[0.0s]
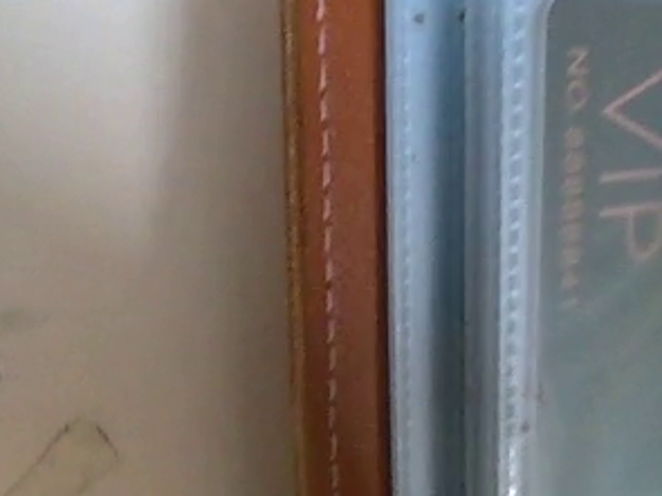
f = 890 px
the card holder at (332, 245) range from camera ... 81 mm
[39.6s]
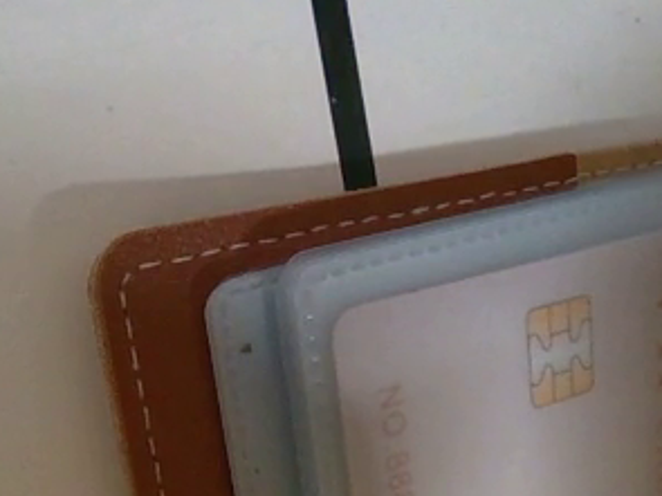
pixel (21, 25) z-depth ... 83 mm
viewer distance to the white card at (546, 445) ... 95 mm
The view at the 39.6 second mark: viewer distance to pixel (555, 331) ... 94 mm
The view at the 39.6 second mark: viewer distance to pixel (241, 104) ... 92 mm
